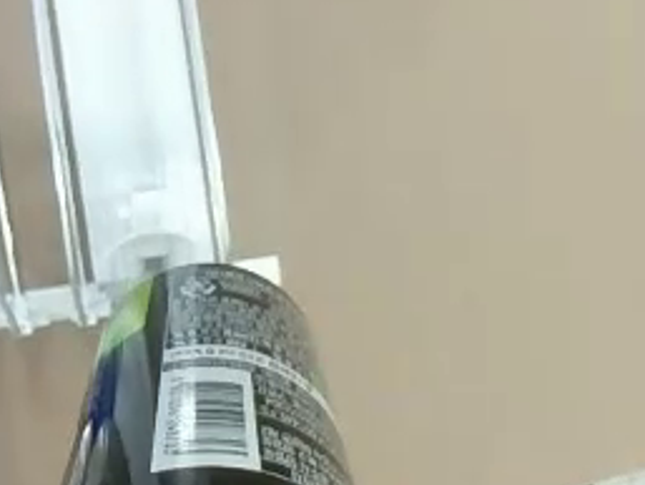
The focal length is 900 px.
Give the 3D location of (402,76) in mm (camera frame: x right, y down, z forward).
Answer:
(46, -92, 497)

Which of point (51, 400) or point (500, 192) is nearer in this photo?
point (51, 400)

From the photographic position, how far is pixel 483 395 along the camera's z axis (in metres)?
0.516

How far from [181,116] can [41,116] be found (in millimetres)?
74

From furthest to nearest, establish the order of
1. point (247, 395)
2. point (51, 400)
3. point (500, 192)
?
point (500, 192), point (51, 400), point (247, 395)

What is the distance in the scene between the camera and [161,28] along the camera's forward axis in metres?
0.464

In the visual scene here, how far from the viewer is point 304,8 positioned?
0.485 meters

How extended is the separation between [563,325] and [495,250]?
0.207ft

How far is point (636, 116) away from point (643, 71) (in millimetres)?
28

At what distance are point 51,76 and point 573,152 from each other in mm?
297

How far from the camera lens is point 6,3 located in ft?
1.477

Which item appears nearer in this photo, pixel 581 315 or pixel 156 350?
pixel 156 350

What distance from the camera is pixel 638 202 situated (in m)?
0.531

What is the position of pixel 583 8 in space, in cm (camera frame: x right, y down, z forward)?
(15.8, -13.9, 51.7)

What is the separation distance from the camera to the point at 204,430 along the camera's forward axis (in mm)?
137

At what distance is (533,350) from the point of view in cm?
52.1

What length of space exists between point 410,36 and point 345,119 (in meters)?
0.061

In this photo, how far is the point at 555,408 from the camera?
527mm

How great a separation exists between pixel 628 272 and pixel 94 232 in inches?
12.35

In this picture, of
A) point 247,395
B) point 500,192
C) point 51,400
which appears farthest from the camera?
point 500,192

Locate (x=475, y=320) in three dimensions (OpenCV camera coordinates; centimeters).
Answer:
(8.8, 4.3, 51.3)

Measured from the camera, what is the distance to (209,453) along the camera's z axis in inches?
5.15

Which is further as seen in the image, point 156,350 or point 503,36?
point 503,36
